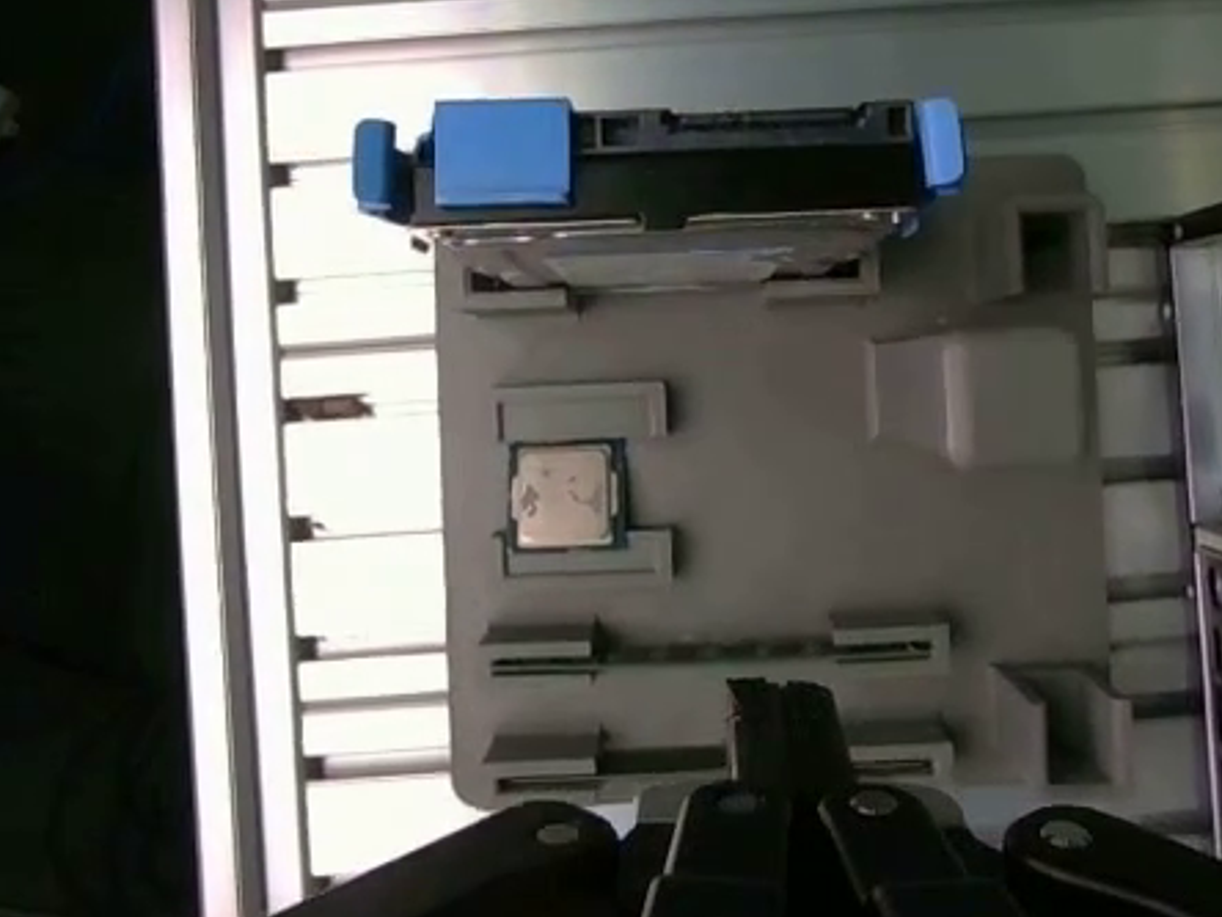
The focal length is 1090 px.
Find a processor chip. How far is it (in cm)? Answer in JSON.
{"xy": [562, 486], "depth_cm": 35.0}
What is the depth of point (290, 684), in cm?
36.2
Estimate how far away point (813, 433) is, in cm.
36.0
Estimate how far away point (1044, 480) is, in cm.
36.2
